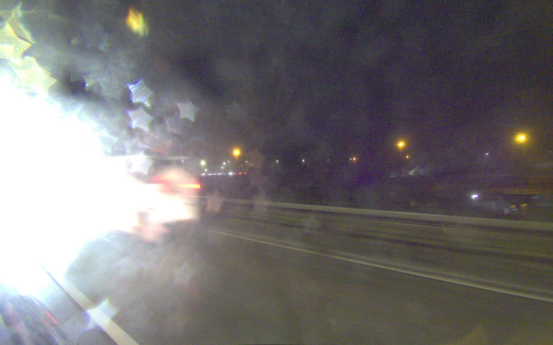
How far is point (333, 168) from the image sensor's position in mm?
12055

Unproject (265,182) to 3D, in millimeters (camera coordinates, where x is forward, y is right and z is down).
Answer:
(15893, -349, 607)

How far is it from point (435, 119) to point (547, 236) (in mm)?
9188

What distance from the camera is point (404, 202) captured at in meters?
9.02

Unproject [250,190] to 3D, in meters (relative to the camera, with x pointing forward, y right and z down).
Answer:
(16.78, -1.26, 1.09)

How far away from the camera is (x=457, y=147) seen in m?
12.0

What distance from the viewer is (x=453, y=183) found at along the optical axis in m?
11.7

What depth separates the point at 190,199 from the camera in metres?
6.04

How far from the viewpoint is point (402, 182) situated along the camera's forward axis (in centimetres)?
1136

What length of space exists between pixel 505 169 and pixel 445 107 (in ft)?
12.3

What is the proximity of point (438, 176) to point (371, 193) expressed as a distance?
264 centimetres

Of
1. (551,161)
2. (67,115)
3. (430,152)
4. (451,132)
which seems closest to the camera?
(67,115)

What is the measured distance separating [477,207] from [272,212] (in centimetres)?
586

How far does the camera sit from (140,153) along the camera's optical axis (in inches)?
217

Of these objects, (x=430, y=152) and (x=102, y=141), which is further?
(x=430, y=152)

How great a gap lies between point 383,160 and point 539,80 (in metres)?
5.39

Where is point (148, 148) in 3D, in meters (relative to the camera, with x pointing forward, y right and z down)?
(5.53, -2.38, -0.44)

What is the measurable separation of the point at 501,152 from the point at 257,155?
1144 centimetres

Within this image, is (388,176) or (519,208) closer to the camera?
(519,208)

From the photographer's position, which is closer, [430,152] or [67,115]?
[67,115]

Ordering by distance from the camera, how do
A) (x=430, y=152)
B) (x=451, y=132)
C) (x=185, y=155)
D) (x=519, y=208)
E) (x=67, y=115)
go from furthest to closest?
(x=451, y=132)
(x=430, y=152)
(x=519, y=208)
(x=185, y=155)
(x=67, y=115)

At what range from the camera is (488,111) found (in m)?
10.7

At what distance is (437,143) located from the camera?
484 inches
